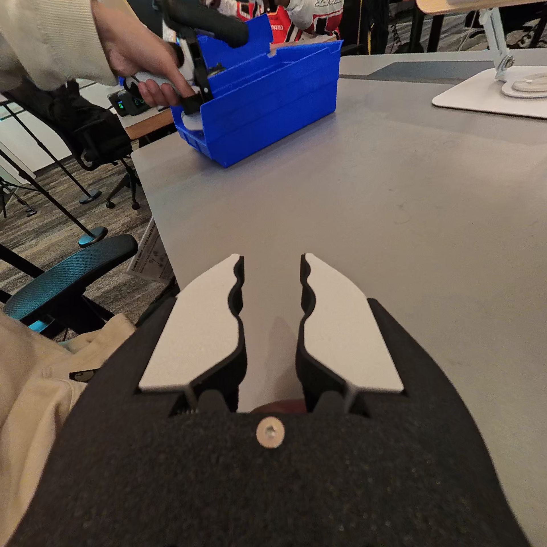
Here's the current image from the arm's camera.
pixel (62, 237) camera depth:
2.13 m.
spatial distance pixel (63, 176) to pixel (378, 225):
4.77 m.
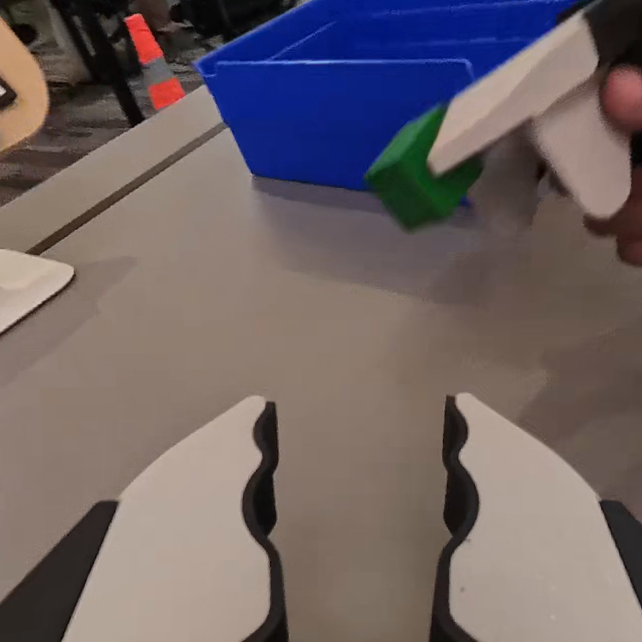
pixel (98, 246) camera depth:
0.56 m.
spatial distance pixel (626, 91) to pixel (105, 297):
0.40 m.
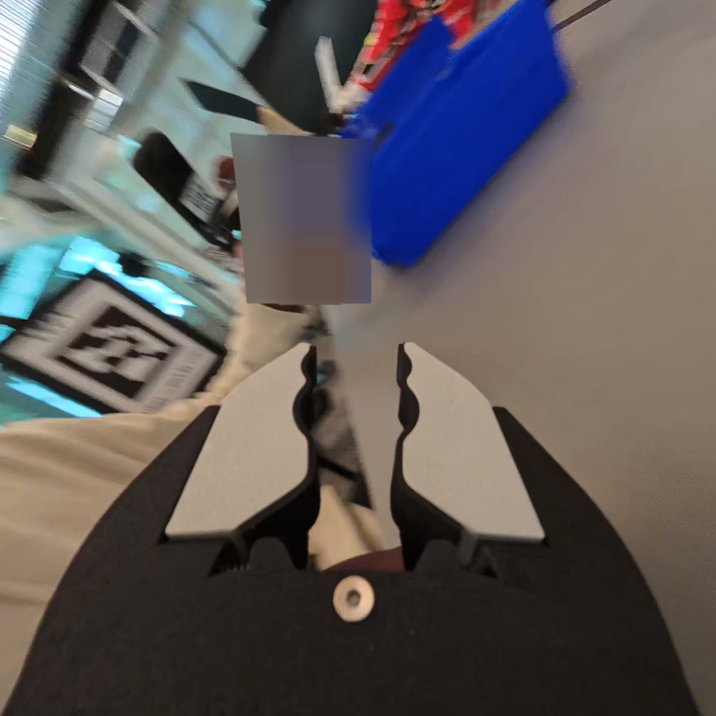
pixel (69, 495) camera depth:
0.29 m.
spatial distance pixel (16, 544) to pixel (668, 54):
0.66 m.
